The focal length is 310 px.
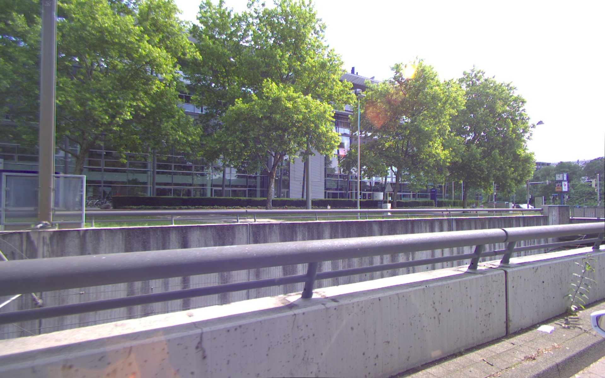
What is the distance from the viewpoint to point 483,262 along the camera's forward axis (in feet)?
53.7

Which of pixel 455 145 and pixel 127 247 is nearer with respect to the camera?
pixel 127 247

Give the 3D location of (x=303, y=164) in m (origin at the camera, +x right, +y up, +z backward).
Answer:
(-0.13, 4.10, -49.32)

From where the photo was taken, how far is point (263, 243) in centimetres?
1014

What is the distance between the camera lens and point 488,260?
16605 millimetres

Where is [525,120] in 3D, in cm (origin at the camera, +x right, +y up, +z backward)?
(2598, 806, -3656)

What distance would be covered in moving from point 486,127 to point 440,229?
86.5 ft

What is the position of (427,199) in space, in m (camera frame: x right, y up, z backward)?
(18.89, -1.22, -47.72)

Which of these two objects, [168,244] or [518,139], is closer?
[168,244]

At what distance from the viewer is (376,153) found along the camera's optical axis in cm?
2998

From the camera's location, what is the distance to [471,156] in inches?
1313

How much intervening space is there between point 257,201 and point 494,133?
27447 mm

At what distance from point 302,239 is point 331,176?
143ft

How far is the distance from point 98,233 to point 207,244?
274 cm

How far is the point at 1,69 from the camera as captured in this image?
4.76 feet

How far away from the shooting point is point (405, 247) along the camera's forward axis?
529 inches

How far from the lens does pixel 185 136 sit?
18022 millimetres

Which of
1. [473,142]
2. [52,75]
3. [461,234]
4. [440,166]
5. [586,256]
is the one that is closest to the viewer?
[52,75]

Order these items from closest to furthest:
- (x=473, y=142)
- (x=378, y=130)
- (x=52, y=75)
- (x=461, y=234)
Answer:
(x=52, y=75) < (x=461, y=234) < (x=378, y=130) < (x=473, y=142)

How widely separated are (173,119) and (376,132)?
62.4 feet

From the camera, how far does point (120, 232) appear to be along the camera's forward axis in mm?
8189

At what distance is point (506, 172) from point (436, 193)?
1507 cm

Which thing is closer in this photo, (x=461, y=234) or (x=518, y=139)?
(x=461, y=234)
